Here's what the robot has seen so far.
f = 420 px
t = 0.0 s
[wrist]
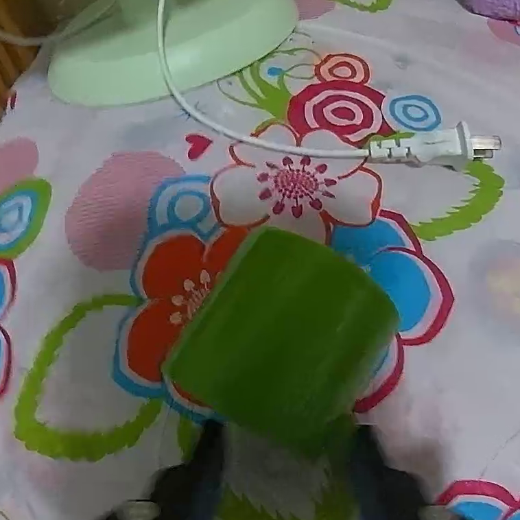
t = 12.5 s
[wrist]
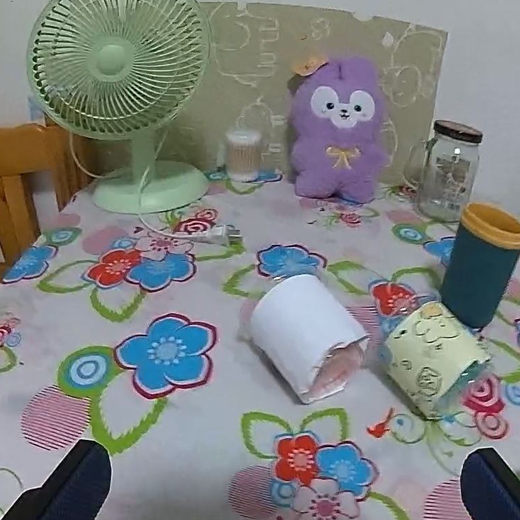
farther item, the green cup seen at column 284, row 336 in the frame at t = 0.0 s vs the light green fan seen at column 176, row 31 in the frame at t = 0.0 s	The light green fan.
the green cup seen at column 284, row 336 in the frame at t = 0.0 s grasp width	2 in.
